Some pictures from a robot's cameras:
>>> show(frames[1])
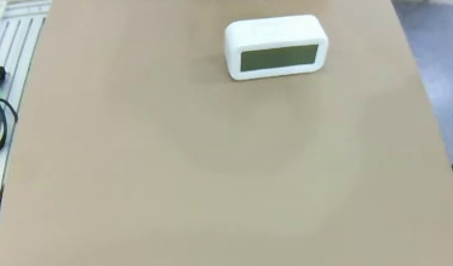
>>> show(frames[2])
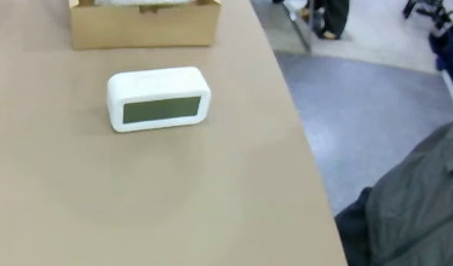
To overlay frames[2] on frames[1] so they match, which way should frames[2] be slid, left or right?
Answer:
right
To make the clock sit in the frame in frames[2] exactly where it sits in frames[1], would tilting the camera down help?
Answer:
yes
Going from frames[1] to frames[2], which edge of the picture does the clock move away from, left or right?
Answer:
right
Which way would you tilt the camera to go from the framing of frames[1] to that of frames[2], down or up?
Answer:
up
